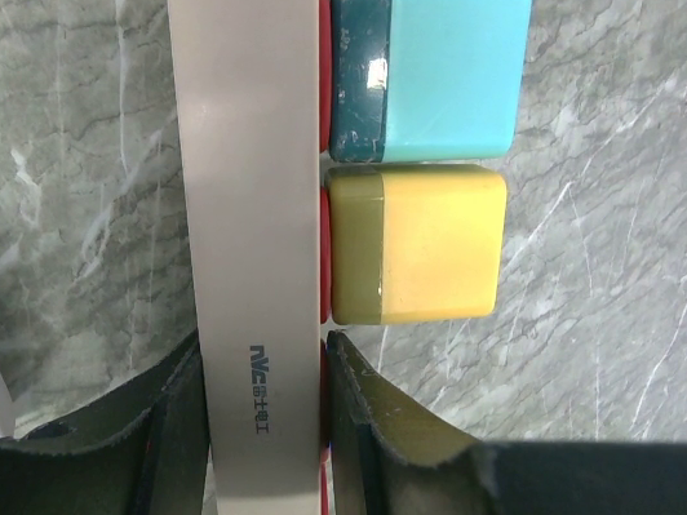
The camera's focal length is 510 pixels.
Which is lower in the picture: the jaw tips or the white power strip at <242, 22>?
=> In the picture, the jaw tips appear lower than the white power strip at <242, 22>.
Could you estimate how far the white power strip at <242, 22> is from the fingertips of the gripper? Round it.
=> Around 0.09 metres to the white power strip at <242, 22>.
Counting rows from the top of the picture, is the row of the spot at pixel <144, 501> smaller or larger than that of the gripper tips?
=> The row number is larger for the spot at pixel <144, 501>.
